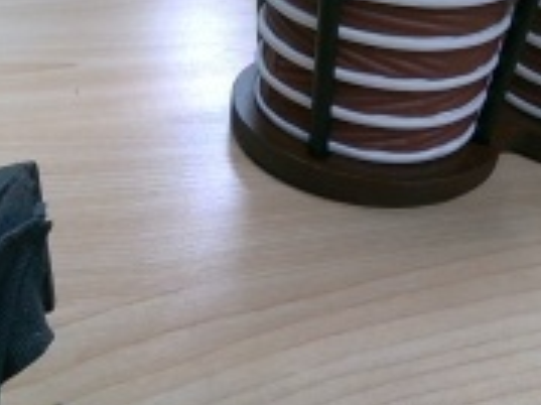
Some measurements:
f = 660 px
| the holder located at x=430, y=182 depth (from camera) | 22.4 cm |
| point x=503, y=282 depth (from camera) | 20.1 cm |
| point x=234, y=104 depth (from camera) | 25.5 cm |
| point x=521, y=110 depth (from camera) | 26.4 cm |
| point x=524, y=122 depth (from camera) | 25.8 cm |
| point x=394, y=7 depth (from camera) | 19.1 cm |
